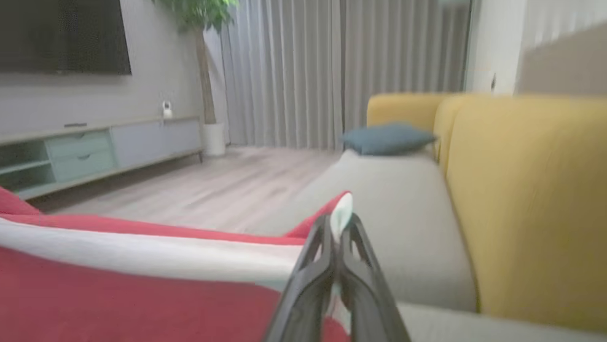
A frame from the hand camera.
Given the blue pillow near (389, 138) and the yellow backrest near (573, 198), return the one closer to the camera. The yellow backrest is nearer.
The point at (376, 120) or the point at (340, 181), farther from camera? The point at (376, 120) is more distant.
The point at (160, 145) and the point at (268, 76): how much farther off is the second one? It's 1.25 m farther away.
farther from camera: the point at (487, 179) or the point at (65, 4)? The more distant is the point at (65, 4).
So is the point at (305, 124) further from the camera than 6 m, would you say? no
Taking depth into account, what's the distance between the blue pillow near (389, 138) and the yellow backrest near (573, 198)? Close to 1.34 m.
